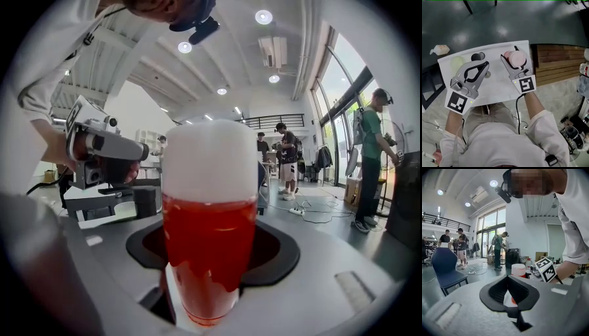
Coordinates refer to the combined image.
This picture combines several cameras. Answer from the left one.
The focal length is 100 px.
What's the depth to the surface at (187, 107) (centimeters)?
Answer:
The camera is 792 centimetres from the surface at (187, 107).
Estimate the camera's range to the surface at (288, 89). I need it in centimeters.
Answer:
I'd estimate 418 centimetres.
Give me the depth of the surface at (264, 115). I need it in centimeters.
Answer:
525 centimetres.
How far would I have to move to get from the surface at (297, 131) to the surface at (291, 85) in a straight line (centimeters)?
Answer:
It comes to 299 centimetres.
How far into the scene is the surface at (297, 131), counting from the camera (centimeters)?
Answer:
It's about 418 centimetres away.
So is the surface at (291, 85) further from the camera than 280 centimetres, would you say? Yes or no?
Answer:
yes
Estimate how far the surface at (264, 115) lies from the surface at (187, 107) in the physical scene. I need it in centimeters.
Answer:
Just about 631 centimetres.
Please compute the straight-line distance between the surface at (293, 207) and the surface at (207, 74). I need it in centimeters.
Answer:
About 732 centimetres apart.
